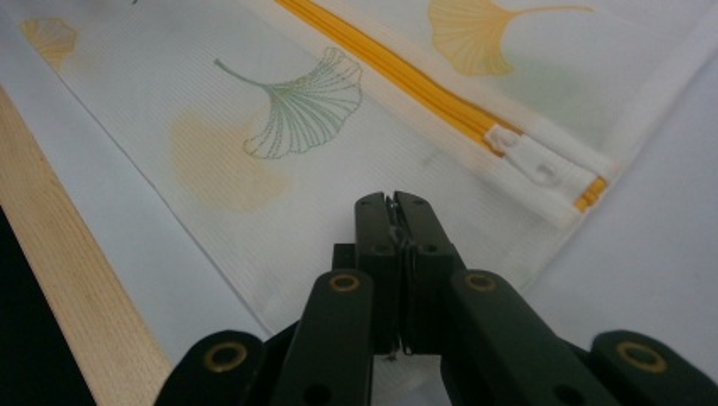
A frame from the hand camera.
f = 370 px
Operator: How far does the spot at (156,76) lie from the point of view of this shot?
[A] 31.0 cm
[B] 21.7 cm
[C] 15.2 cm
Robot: C
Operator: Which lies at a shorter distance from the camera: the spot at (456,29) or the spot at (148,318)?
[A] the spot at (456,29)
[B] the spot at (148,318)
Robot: B
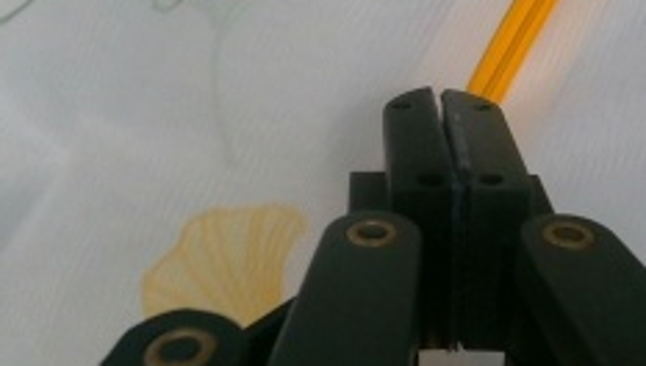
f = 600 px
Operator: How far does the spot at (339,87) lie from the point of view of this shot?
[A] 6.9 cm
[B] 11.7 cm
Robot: B
